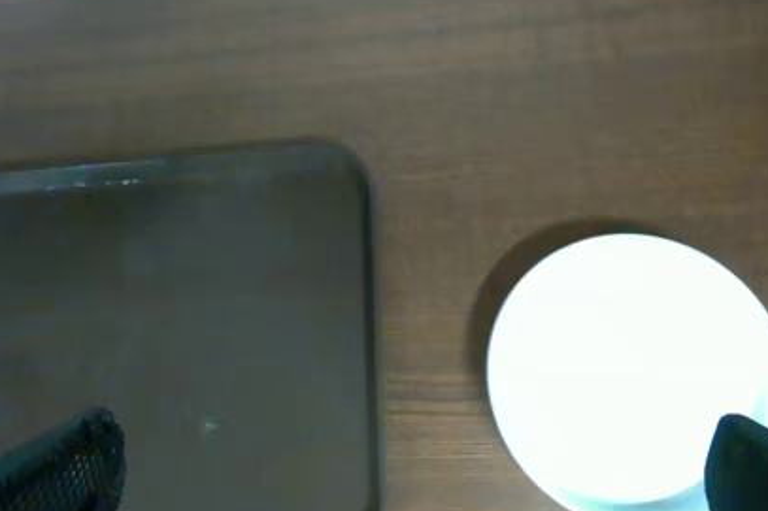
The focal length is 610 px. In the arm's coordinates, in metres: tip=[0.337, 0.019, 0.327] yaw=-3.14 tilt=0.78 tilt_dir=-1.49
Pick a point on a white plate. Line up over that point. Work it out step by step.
White plate: pixel (636, 351)
Where the gripper would land: (450, 445)
Error right in the image ≈ 0.128 m
Error up in the image ≈ 0.062 m
Image right, in the arm's axes = (cos(yaw), sin(yaw)) = (cos(-3.14), sin(-3.14)) = (-1.000, -0.002)
Image up, in the arm's axes = (-sin(yaw), cos(yaw)) = (0.002, -1.000)
Move = error right × image right + error up × image up = 0.128 × (-1.000, -0.002) + 0.062 × (0.002, -1.000) = (-0.128, -0.062) m
Target = tip + move = (0.337, 0.019) + (-0.128, -0.062) = (0.209, -0.043) m
Distance to move = √((-0.128)² + (-0.062)²) = 0.142 m
Already lined up (within 0.02 m)? 0.142 ≥ 0.02, so no
